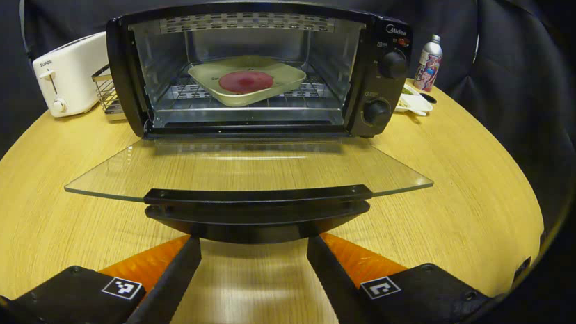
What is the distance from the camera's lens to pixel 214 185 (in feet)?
0.758

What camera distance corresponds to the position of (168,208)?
11.2 cm

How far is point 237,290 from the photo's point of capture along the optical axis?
0.499 feet

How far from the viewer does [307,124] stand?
0.278m

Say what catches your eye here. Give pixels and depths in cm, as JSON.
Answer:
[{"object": "pale tray", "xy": [211, 75], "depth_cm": 29.0}]

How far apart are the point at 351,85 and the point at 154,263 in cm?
26.8

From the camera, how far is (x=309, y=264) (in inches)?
7.01

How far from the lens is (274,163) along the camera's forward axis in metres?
0.267

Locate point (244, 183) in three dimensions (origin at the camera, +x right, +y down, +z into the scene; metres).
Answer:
(-0.047, 0.027, 0.239)

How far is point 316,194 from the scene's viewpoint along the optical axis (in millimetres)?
118

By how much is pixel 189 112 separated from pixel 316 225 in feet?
0.707

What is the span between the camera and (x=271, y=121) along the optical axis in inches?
10.66

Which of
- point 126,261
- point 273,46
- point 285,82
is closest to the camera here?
point 126,261

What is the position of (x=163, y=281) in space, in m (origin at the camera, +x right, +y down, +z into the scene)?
(-0.055, 0.067, 0.079)

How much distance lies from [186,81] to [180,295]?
0.319 m

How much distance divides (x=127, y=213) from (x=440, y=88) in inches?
43.79

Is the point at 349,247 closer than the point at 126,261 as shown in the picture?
No

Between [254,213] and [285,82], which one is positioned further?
[285,82]
